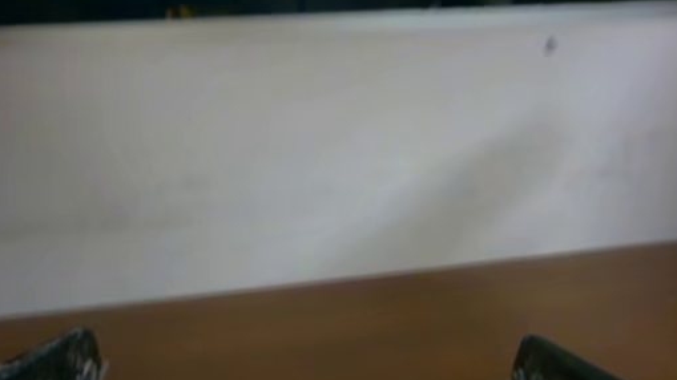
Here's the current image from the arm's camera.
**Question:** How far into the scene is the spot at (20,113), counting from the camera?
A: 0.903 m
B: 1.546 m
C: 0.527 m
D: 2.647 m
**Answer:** C: 0.527 m

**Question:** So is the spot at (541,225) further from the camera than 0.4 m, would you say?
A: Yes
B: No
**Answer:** A: Yes

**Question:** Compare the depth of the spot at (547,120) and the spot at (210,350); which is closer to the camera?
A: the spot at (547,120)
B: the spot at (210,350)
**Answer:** B: the spot at (210,350)

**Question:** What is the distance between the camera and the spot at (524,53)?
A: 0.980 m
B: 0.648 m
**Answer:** B: 0.648 m

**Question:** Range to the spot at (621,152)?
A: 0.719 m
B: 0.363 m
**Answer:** A: 0.719 m

